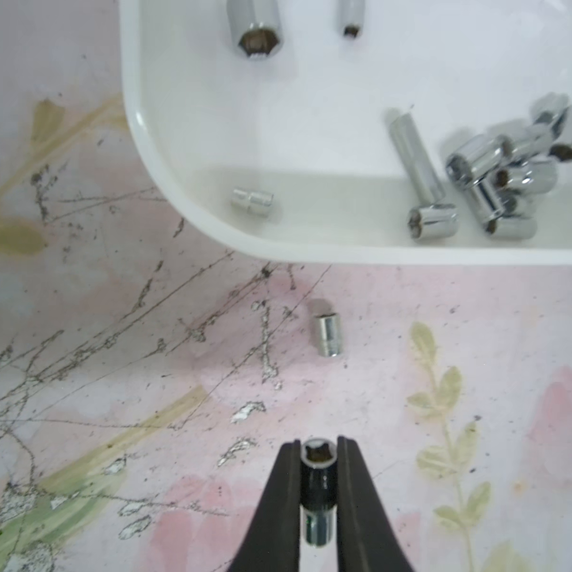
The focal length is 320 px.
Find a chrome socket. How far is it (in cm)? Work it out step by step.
Location: (254, 20)
Opposite edges: (231, 31), (280, 23)
Apparent span = sqrt((280 - 231)^2 + (31 - 23)^2) = 50 px
True span ≈ 2.3 cm
Depth = focal length * true span / apparent span = 320 * 2.3 / 50 = 14.7 cm
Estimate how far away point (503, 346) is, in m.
0.19
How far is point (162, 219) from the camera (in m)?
0.16
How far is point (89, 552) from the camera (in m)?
0.15
